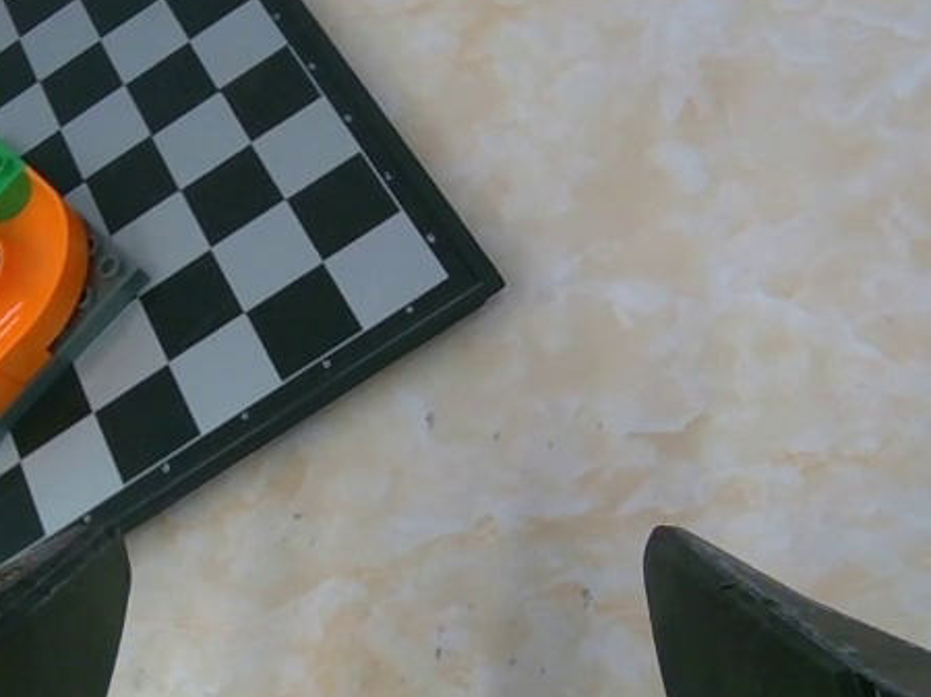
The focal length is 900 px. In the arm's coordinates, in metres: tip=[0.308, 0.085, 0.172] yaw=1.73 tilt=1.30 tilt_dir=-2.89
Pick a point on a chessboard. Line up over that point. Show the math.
Chessboard: pixel (135, 56)
Going straight down, the gripper lands at: (530, 678)
Gap right in the image ≈ -0.160 m
Gap up in the image ≈ 0.278 m
Image right, in the arm's axes = (cos(yaw), sin(yaw)) = (cos(1.73), sin(1.73)) = (-0.159, 0.987)
Image up, in the arm's axes = (-sin(yaw), cos(yaw)) = (-0.987, -0.159)
Move = gap right × image right + gap up × image up = -0.160 × (-0.159, 0.987) + 0.278 × (-0.987, -0.159) = (-0.249, -0.202) m
Target = tip + move = (0.308, 0.085) + (-0.249, -0.202) = (0.059, -0.117) m
Length of the move = √((-0.249)² + (-0.202)²) = 0.321 m
Lined up already (within 0.02 m)? 0.321 ≥ 0.02, so no
